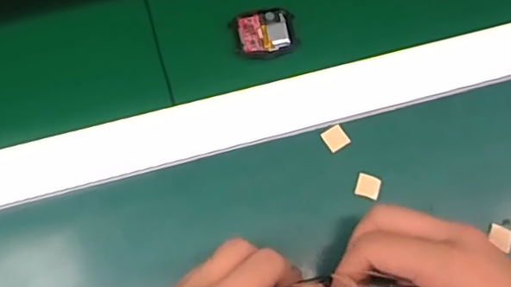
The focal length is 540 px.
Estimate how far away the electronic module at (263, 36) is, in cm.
39.9
